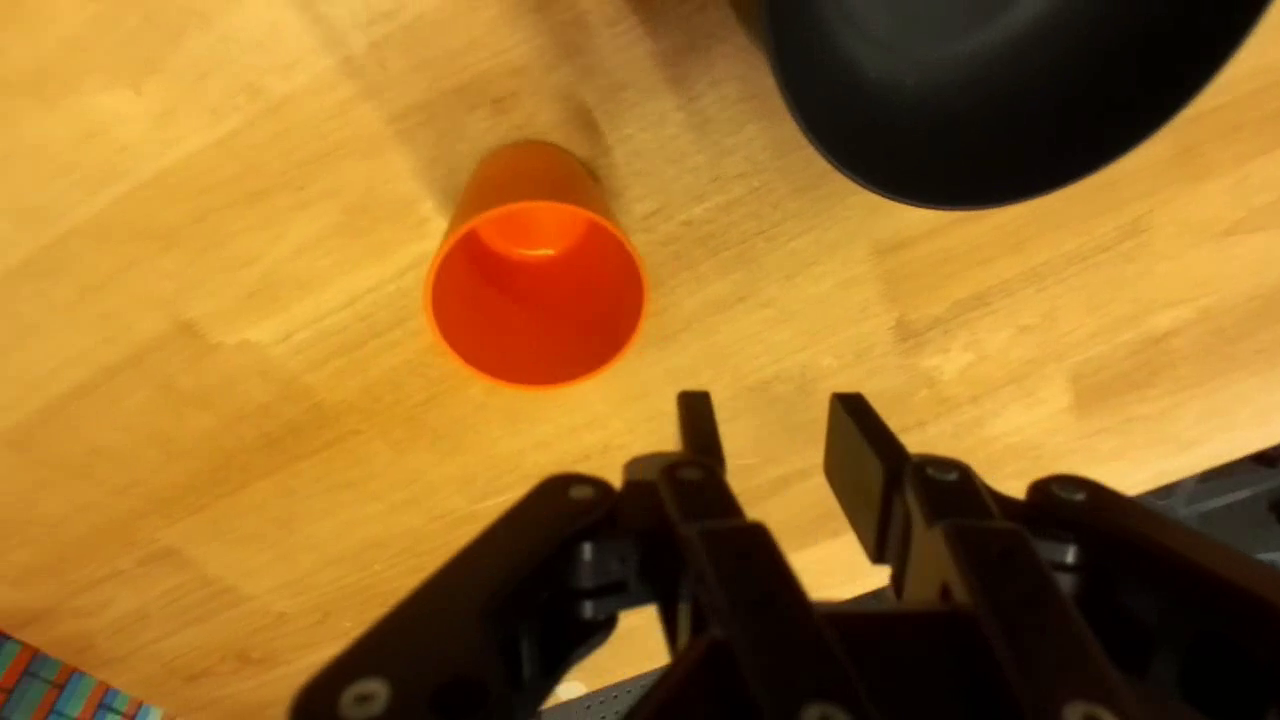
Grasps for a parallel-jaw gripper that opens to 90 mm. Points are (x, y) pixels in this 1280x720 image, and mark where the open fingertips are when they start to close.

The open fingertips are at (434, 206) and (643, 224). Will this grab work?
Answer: Yes

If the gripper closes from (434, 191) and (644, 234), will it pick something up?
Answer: Yes

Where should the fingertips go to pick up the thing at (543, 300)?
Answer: [[434, 208], [643, 220]]

